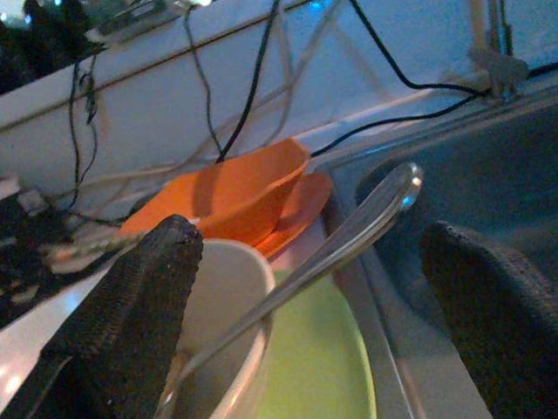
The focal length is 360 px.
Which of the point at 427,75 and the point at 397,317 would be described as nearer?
the point at 397,317

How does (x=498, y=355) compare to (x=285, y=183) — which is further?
(x=285, y=183)

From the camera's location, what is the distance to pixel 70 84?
1.529 ft

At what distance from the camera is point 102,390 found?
57 mm

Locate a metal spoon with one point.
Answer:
(336, 243)

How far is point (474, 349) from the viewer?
0.08 metres

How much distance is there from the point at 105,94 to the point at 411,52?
40.5 cm

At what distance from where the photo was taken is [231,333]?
0.13 meters

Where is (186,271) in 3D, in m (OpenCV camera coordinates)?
(-0.025, 0.016, 0.090)

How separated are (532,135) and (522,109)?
1.24 inches

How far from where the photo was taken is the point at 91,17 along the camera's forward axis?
484 mm

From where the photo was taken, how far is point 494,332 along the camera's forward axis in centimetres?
7.0

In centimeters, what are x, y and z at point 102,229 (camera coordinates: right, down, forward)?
(-27.6, 3.2, 54.0)

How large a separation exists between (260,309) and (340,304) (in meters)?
0.09

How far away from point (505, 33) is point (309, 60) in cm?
22.6

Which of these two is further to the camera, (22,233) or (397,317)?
(22,233)

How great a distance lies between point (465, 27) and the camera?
1.425ft

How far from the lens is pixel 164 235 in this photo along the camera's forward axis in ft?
0.28
